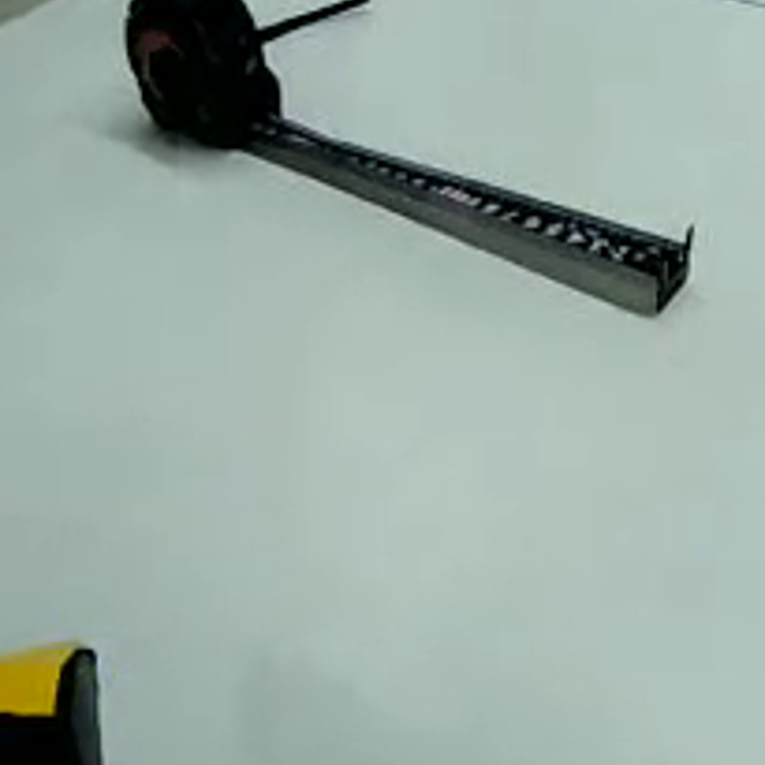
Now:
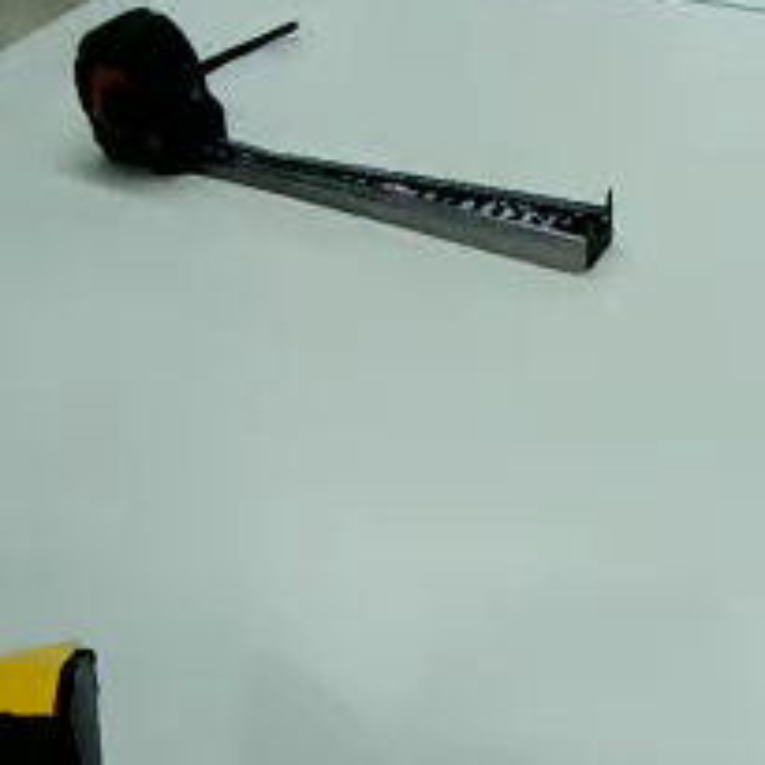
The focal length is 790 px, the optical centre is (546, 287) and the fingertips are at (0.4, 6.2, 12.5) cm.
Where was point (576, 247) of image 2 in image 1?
[647, 286]
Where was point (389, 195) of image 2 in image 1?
[448, 201]
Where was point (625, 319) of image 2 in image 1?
[689, 364]
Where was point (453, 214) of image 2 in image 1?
[516, 231]
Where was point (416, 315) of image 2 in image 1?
[464, 342]
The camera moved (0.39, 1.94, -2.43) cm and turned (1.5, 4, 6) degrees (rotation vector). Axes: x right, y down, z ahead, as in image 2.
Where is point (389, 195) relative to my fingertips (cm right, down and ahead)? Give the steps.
Match in image 1: (448, 201)
Lens distortion: small
Corrected for the turn = (448, 201) rotated by (-1.5, -4, -6) degrees = (384, 235)
Shift in y = 235 − 195 = 40 px
Pixels from centre = 235 − 287 = -52 px
Depth = (focal length × move down − pixels from centre × move ahead) / shift = (790 × 1.94 − (-52) × (-2.43)) / 40 = (1532.6 − 126.36) / 40 = 1406.24 / 40 = 35.2 cm
Right of the camera = (x − centre x) × depth / focal length = (389 − 546) × 35.2 / 790 = -7.0 cm
Down from the camera = (y − centre y) × depth / focal length = (195 − 287) × 35.2 / 790 = -4.1 cm
From the fingertips = (right, down, depth) − fingertips = (-7.0, -4.1, 35.2) − (0.4, 6.2, 12.5) = (-7.4, -10.3, 22.7) cm
Would the fingertips close on that exact spot? no
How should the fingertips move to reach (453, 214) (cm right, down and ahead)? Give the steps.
Match in image 1: (516, 231)
Lens distortion: small
Corrected for the turn = (516, 231) rotated by (-1.5, -4, -6) degrees = (456, 258)
Shift in y = 258 − 214 = 44 px
Pixels from centre = 258 − 287 = -29 px
Depth = (focal length × move down − pixels from centre × move ahead) / shift = (790 × 1.94 − (-29) × (-2.43)) / 44 = (1532.6 − 70.47) / 44 = 1462.13 / 44 = 33.2 cm
Right of the camera = (x − centre x) × depth / focal length = (453 − 546) × 33.2 / 790 = -3.9 cm
Down from the camera = (y − centre y) × depth / focal length = (214 − 287) × 33.2 / 790 = -3.1 cm
From the fingertips = (right, down, depth) − fingertips = (-3.9, -3.1, 33.2) − (0.4, 6.2, 12.5) = (-4.3, -9.3, 20.7) cm
Would the fingertips close on that exact spot? no
